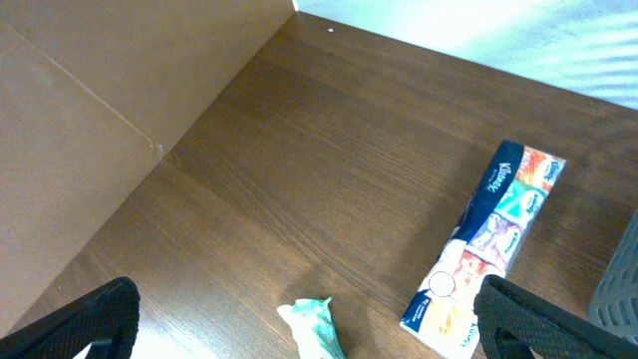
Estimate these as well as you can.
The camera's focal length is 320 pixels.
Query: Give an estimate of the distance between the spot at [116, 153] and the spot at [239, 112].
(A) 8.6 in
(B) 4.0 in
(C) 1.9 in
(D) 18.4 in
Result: A
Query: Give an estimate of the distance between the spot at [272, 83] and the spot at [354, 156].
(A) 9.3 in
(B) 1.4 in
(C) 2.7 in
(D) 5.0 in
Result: A
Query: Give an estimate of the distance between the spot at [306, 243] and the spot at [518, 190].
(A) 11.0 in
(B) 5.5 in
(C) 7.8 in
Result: A
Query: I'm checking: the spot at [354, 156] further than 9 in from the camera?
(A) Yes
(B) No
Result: A
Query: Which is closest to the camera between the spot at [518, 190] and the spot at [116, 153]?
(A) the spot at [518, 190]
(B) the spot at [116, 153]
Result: A
